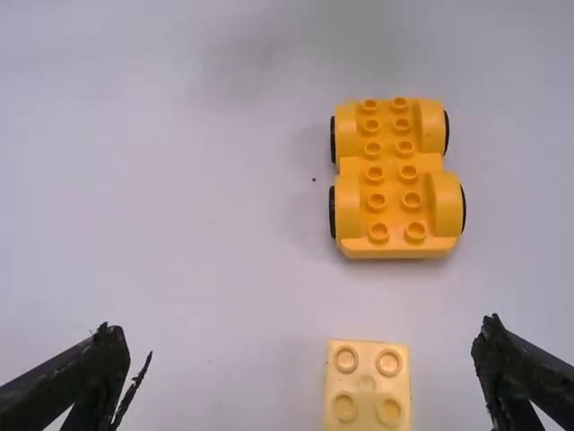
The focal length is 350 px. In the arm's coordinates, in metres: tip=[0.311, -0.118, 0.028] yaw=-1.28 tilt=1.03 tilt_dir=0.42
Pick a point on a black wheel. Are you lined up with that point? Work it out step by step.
Black wheel: pixel (332, 190)
Where the gripper would land if it went straight down: (322, 373)
Offset right in the image ≈ 0.010 m
Offset up in the image ≈ 0.081 m
Image right, in the arm's axes = (cos(yaw), sin(yaw)) = (cos(-1.28), sin(-1.28)) = (0.287, -0.958)
Image up, in the arm's axes = (-sin(yaw), cos(yaw)) = (0.958, 0.287)
Move = offset right × image right + offset up × image up = 0.010 × (0.287, -0.958) + 0.081 × (0.958, 0.287) = (0.080, 0.014) m
New position = tip + move = (0.311, -0.118) + (0.080, 0.014) = (0.391, -0.104) m
Length of the move = √(0.080² + 0.014²) = 0.081 m
Lined up (within 0.02 m)? 0.081 ≥ 0.02, so no
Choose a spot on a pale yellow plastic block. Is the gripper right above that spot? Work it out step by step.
Pale yellow plastic block: pixel (368, 382)
Where the gripper would land if it went straight down: (322, 373)
Offset right in the image ≈ 0.017 m
Offset up in the image ≈ -0.004 m
Image right, in the arm's axes = (cos(yaw), sin(yaw)) = (cos(-1.28), sin(-1.28)) = (0.287, -0.958)
Image up, in the arm's axes = (-sin(yaw), cos(yaw)) = (0.958, 0.287)
Move = offset right × image right + offset up × image up = 0.017 × (0.287, -0.958) + (-0.004) × (0.958, 0.287) = (0.001, -0.017) m
New position = tip + move = (0.311, -0.118) + (0.001, -0.017) = (0.312, -0.135) m
Length of the move = √(0.001² + (-0.017)²) = 0.017 m
Lined up (within 0.02 m)? 0.017 < 0.02, so yes
